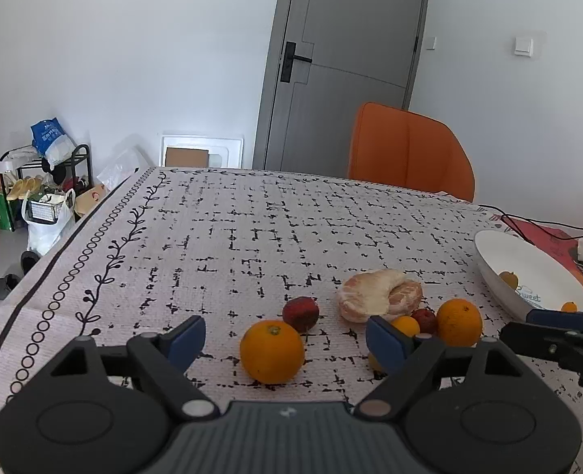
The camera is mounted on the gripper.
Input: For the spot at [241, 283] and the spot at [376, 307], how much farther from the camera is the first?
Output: Approx. 3.1 centimeters.
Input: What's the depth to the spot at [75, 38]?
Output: Approx. 110.9 centimeters.
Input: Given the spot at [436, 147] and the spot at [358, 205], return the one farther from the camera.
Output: The spot at [436, 147].
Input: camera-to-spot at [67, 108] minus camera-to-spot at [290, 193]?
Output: Approx. 87.3 centimeters.
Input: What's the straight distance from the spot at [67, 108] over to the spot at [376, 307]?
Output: Approx. 196.3 centimeters.
